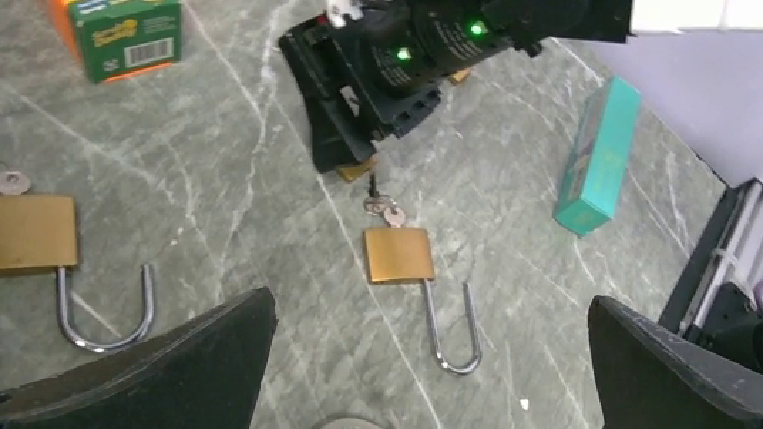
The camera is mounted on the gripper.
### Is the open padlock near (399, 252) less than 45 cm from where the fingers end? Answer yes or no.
Yes.

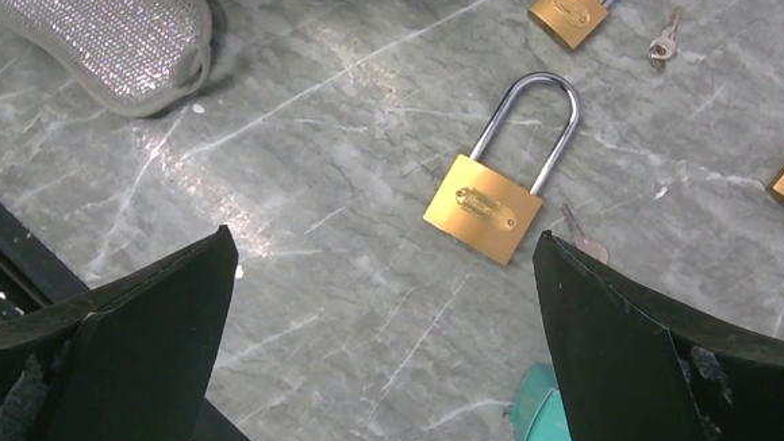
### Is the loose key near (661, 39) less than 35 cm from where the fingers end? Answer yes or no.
Yes.

